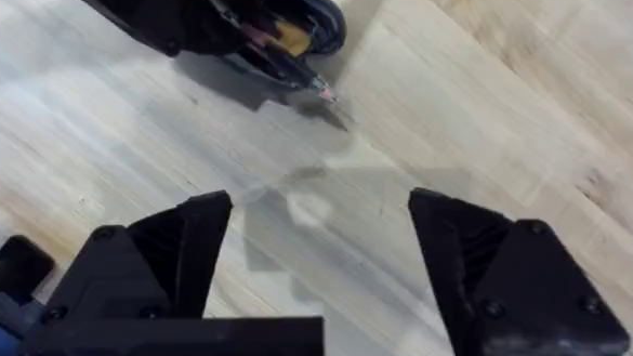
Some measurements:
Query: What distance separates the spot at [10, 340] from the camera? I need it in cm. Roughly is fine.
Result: 36 cm
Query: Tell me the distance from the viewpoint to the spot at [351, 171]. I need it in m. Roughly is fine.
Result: 0.37 m
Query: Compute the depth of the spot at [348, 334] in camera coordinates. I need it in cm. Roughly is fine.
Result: 38 cm
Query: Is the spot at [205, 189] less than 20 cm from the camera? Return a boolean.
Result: false
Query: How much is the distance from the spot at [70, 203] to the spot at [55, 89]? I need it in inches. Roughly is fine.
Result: 4 in
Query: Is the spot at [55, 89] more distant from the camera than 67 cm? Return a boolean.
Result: false
